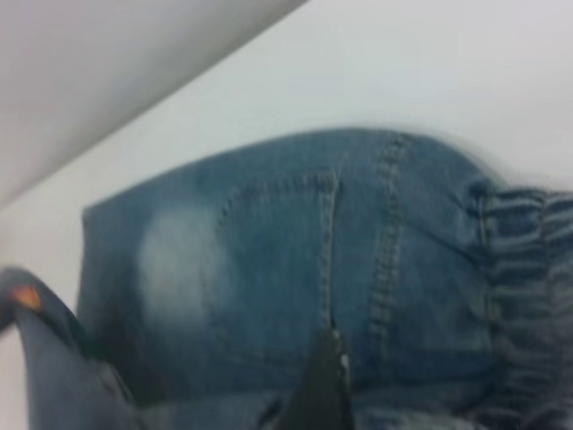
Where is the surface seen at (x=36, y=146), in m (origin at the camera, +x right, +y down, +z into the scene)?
(-0.306, -0.092, 0.685)

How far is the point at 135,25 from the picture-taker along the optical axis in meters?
0.468

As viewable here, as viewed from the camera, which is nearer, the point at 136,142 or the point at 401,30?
the point at 401,30

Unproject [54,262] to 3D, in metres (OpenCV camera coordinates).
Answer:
(-0.266, 0.049, 0.642)

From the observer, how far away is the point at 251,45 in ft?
1.301

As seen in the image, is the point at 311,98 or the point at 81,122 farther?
the point at 81,122

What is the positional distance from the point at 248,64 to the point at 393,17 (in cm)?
13.0

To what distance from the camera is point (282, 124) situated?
0.359m

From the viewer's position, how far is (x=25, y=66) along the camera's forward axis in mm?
527

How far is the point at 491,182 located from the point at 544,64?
5.2cm

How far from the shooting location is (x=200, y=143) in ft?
1.414

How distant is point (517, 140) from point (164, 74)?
0.385m

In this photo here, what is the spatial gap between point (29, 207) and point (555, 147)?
687mm

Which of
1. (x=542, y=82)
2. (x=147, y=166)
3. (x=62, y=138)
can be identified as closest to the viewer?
(x=542, y=82)

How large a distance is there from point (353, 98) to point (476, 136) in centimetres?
8.4

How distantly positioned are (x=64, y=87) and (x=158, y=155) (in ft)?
0.524

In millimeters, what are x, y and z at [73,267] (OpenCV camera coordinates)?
(-226, 52, 595)

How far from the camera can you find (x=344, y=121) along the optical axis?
1.040 feet

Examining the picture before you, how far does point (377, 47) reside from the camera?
302 millimetres

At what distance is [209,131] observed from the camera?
16.59 inches

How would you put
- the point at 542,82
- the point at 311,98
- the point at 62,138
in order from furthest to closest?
the point at 62,138 > the point at 311,98 > the point at 542,82

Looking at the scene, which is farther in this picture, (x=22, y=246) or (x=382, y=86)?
(x=22, y=246)

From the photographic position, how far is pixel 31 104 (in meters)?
0.590
